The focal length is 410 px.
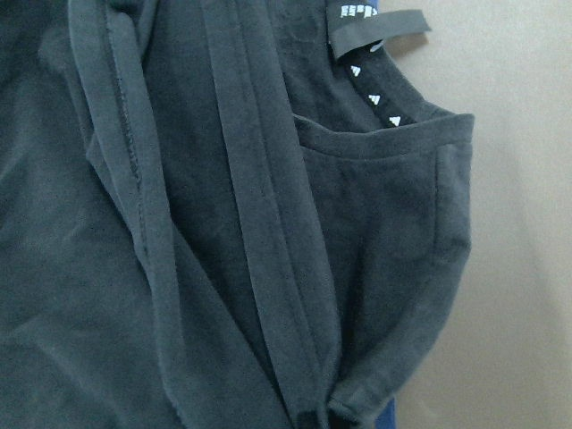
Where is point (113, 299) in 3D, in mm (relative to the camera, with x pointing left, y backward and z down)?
(86, -204, 43)

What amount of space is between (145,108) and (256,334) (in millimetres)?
126

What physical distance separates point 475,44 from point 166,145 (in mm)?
172

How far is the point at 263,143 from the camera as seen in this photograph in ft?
0.656

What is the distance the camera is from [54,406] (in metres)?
0.197

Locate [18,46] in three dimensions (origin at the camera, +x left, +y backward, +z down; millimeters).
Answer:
(157, -241, -98)

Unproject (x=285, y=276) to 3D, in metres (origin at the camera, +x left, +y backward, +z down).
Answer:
(0.001, -0.183, 0.028)

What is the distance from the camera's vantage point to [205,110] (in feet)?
0.718

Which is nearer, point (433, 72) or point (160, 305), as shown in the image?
point (160, 305)

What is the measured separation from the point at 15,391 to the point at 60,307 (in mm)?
43

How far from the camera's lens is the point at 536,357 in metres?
0.188

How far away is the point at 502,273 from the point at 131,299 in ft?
0.589

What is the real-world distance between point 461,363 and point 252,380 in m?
0.098

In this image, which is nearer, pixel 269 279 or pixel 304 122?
pixel 269 279

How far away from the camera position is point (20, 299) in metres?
0.209

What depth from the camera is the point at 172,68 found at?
227 mm

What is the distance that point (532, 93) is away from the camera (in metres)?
0.209

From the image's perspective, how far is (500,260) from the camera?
197 millimetres

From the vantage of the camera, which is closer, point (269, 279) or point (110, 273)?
point (269, 279)

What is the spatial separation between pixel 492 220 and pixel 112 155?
0.189m

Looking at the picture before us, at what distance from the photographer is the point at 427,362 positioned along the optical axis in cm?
19.6
